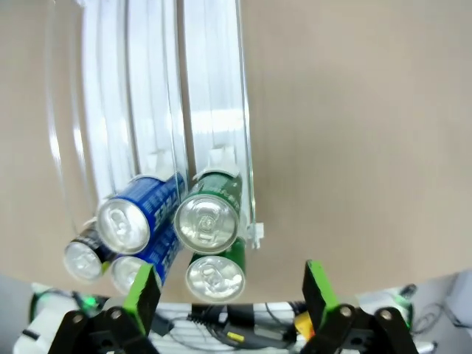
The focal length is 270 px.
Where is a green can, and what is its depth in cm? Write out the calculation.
Location: (207, 217)
Edges: (178, 207), (238, 217)
Apparent size = √((238 - 178)² + (217 - 207)²) = 61 px
True size ≈ 4.8 cm
Depth = focal length · true size / apparent size = 270 · 4.8 / 61 = 21.2 cm
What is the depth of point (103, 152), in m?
0.33
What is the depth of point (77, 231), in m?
0.38
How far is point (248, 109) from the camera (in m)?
0.32
